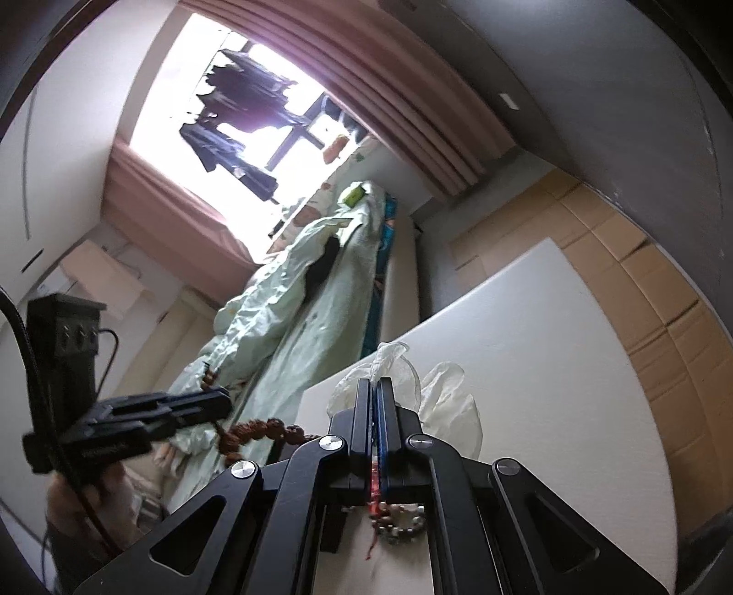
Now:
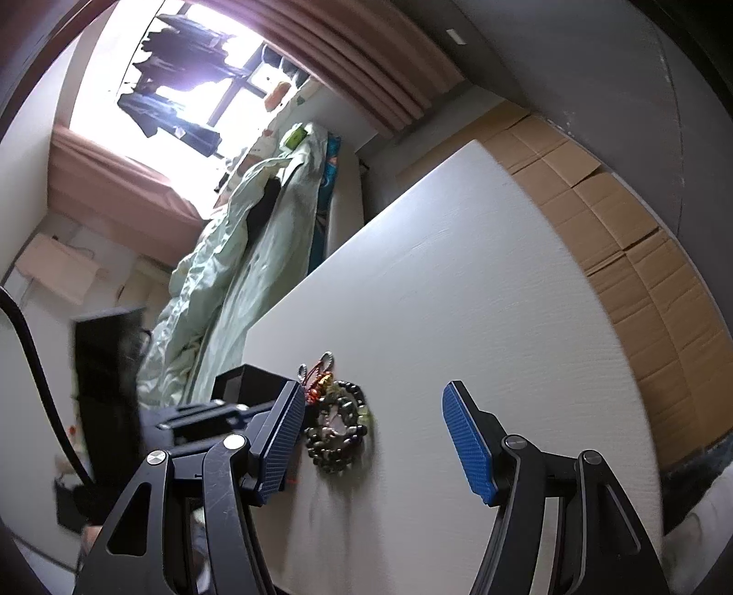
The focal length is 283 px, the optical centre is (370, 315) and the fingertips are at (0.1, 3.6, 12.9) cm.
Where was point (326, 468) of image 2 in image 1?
[391, 540]
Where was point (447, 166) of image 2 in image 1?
[520, 265]
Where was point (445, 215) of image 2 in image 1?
[518, 318]
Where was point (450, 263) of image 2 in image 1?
[524, 367]
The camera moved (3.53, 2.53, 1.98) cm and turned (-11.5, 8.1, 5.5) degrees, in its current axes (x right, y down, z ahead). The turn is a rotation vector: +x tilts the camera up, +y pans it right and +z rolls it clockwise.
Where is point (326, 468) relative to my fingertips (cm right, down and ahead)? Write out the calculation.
Match in image 1: (391, 540)
Lens distortion: too large to triangulate
Depth: about 18.6 cm
Right of the camera: about -3.3 cm
Down from the camera: about 11.3 cm
Offset = (right, down, depth) - fingertips = (-3.3, 11.3, 18.6) - (0.1, 3.6, 12.9) = (-3.4, 7.7, 5.7) cm
Between the fingers? no
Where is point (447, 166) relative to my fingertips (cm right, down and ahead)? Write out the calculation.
Match in image 1: (520, 265)
Lens distortion: too large to triangulate
Depth: about 22.3 cm
Right of the camera: about 7.0 cm
Down from the camera: about -13.4 cm
Offset = (right, down, depth) - fingertips = (7.0, -13.4, 22.3) - (0.1, 3.6, 12.9) = (6.9, -17.0, 9.4) cm
Between the fingers? no
